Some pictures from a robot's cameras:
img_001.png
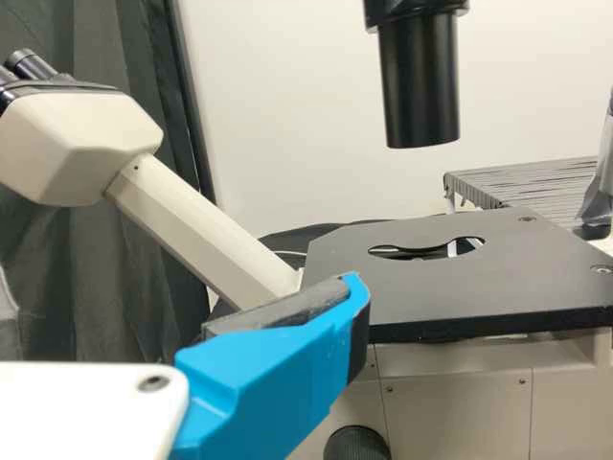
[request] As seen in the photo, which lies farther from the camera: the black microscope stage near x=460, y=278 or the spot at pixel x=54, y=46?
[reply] The spot at pixel x=54, y=46 is more distant.
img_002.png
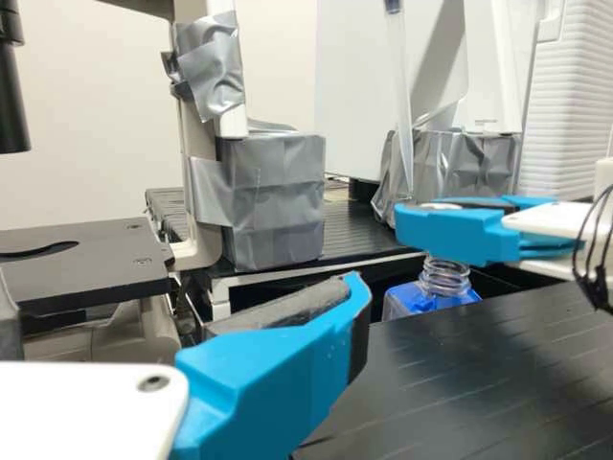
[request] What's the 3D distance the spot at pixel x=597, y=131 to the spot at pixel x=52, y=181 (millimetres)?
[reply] Somewhere around 1047 mm.
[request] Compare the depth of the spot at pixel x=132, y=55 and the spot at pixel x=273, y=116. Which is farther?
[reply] The spot at pixel x=273, y=116 is deeper.
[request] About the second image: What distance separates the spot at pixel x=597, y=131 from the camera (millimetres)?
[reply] 476 mm.
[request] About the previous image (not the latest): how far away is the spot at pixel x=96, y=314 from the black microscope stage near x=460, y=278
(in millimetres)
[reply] Roughly 824 mm in a straight line.
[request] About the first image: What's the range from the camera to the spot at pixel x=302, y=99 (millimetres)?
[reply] Roughly 1025 mm.
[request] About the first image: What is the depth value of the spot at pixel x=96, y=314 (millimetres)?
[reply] It's roughly 873 mm from the lens.
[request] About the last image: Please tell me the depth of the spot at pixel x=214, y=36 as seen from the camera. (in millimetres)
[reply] Close to 299 mm.
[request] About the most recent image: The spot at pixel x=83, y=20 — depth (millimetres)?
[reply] Roughly 932 mm.
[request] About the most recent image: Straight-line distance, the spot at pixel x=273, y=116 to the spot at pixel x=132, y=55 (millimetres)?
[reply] ~367 mm
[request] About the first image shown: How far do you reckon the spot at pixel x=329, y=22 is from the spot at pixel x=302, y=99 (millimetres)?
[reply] I get 179 mm.
